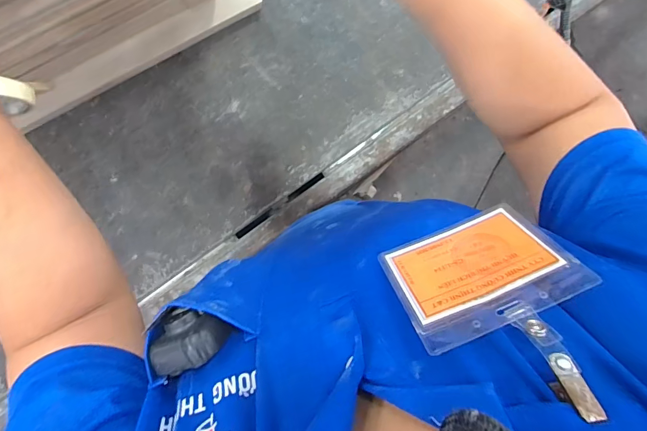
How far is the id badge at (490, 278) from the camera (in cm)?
23.8
